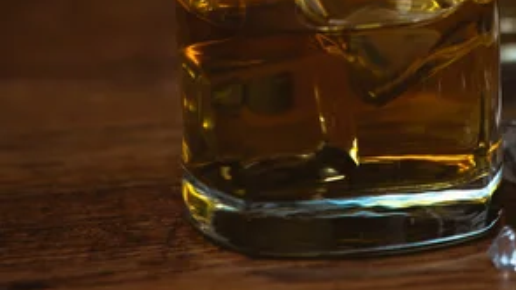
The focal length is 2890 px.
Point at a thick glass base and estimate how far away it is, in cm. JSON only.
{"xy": [341, 220], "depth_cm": 72.7}
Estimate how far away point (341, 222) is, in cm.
72.7
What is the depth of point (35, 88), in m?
0.880
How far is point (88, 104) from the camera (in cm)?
86.5
